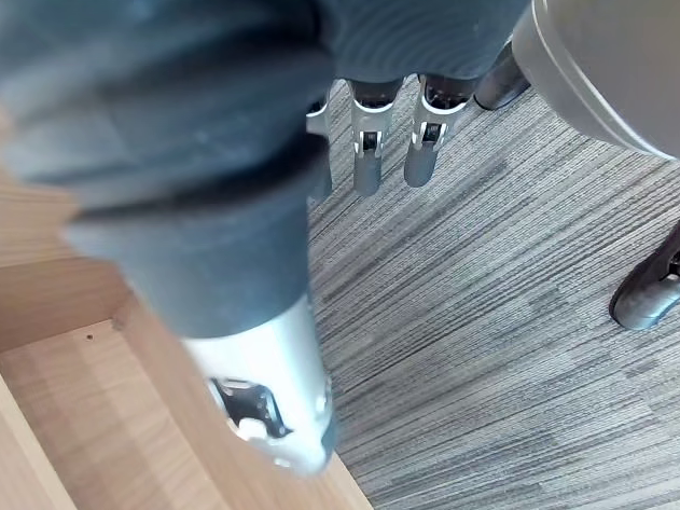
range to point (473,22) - 6.3 cm.
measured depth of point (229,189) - 4.2 cm.
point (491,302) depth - 58.7 cm.
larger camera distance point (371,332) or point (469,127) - Point (371,332).
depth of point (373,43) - 6.2 cm.
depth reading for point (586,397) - 54.9 cm.
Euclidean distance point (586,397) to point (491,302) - 21.5 cm.
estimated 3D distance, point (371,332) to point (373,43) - 66.5 cm.
